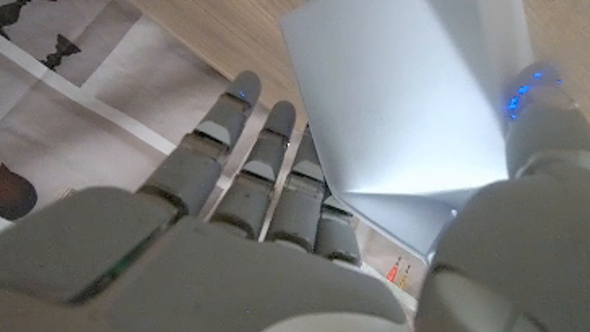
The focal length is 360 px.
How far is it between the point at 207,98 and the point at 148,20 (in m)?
0.129

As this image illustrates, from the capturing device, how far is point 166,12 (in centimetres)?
48.8

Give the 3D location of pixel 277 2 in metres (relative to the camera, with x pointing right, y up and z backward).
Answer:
(-0.016, 0.151, -0.362)

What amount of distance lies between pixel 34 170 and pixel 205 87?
0.227 meters

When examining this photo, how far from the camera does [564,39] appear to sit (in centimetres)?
23.5

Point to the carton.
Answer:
(418,85)

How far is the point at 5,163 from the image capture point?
0.466m

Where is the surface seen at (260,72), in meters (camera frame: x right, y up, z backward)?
(-0.043, 0.116, -0.492)

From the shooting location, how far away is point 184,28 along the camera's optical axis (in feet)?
1.626

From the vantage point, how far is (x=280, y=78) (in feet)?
1.561

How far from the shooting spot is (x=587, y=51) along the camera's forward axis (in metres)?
0.233

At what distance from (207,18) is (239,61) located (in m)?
0.065

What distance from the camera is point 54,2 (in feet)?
1.644

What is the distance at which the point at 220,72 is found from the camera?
55.3cm
